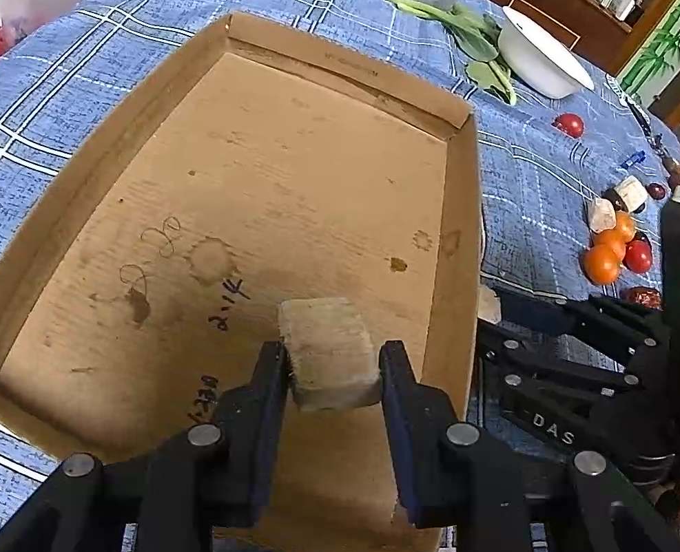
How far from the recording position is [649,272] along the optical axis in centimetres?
35.1

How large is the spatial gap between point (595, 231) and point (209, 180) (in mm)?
332

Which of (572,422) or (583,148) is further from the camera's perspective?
(583,148)

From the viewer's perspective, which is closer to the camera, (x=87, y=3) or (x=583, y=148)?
(x=87, y=3)

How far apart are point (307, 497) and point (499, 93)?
390 millimetres

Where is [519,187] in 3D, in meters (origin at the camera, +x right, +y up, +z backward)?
(0.152, 0.072, -0.328)

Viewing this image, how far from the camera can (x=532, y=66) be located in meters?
0.41

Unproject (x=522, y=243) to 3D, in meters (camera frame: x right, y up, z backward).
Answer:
(0.136, 0.022, -0.294)

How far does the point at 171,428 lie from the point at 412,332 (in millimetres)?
132

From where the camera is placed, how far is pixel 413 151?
30.3 cm

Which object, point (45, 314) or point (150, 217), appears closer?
point (45, 314)

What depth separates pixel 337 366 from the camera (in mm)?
107

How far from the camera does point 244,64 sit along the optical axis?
0.29 meters

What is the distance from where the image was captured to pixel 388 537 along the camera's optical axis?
0.17m

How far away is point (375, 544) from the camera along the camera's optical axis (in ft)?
0.52

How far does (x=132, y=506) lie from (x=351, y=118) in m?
0.29

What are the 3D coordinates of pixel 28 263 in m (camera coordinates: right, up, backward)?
(-0.141, 0.002, -0.154)

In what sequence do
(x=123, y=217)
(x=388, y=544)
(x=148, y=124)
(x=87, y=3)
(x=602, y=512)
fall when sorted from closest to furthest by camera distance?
(x=602, y=512)
(x=388, y=544)
(x=123, y=217)
(x=148, y=124)
(x=87, y=3)

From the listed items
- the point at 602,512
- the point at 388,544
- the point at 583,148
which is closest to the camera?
the point at 602,512

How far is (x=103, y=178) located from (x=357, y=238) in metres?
0.15

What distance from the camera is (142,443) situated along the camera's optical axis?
15.6cm

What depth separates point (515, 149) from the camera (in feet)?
1.17
